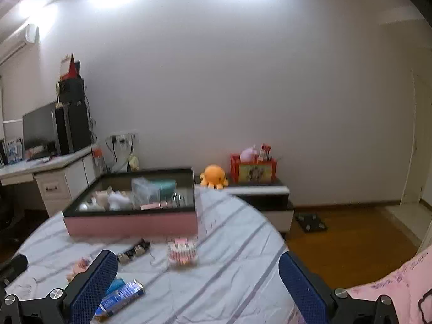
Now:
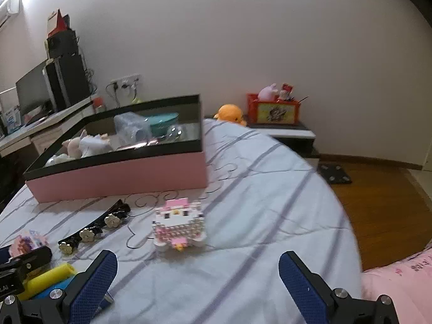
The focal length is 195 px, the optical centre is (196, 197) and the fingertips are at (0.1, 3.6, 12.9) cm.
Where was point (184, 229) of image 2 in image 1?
[186, 253]
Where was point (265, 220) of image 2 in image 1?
[231, 250]
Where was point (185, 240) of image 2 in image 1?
[187, 259]
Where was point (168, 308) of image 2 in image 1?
[178, 293]
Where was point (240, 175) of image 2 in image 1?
[217, 226]
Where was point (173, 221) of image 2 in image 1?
[180, 249]
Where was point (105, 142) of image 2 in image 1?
[127, 199]
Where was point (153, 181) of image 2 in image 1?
[162, 228]
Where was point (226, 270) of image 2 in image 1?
[209, 274]
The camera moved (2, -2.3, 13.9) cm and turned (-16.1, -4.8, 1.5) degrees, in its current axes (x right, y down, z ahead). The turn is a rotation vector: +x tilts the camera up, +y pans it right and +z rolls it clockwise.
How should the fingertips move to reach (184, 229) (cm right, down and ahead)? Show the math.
Same point in image 1: (186, 253)
Lens distortion: too large to triangulate
Estimated depth ≈ 14.9 cm
Right of the camera = (x - centre x) * depth / focal length = (184 - 196) * 14.9 / 195 = -0.9 cm
Down from the camera = (y - centre y) * depth / focal length = (229 - 197) * 14.9 / 195 = 2.4 cm
Offset = (right, down, depth) - fingertips = (-0.9, 2.4, 14.9) - (0.1, 3.6, 12.9) = (-1.0, -1.2, 2.0) cm
Would the fingertips close on that exact spot? no
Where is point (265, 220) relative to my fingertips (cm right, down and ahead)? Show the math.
Same point in image 1: (231, 250)
Lens distortion: too large to triangulate
Estimated depth ≈ 17.0 cm
Right of the camera ≈ 6.3 cm
Down from the camera ≈ 2.1 cm
Offset = (right, down, depth) - fingertips = (6.3, 2.1, 17.0) - (0.1, 3.6, 12.9) = (6.2, -1.5, 4.1) cm
Would the fingertips close on that exact spot? no
